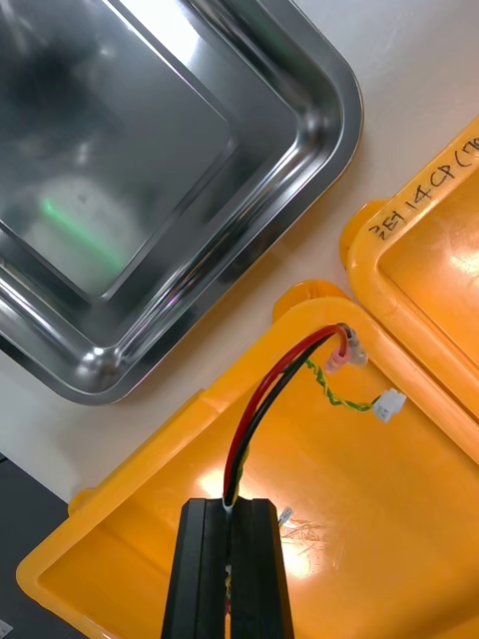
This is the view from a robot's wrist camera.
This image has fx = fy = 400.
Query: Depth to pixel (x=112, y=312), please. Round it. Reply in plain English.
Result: The estimated depth of pixel (x=112, y=312) from the camera is 27 centimetres.
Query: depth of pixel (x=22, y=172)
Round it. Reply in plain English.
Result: The distance from the camera to pixel (x=22, y=172) is 25 centimetres.
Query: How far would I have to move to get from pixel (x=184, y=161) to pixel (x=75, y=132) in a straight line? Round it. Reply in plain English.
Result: The straight-line distance between pixel (x=184, y=161) and pixel (x=75, y=132) is 7 centimetres.
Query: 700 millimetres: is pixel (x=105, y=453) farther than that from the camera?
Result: No
